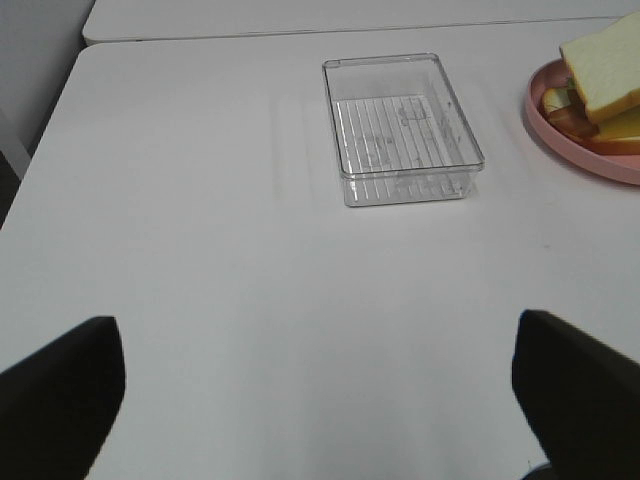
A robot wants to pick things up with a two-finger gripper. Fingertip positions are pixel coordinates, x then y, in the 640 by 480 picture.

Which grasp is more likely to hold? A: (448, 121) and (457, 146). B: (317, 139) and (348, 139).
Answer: B

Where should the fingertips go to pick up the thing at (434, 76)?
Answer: [[420, 118], [482, 138]]

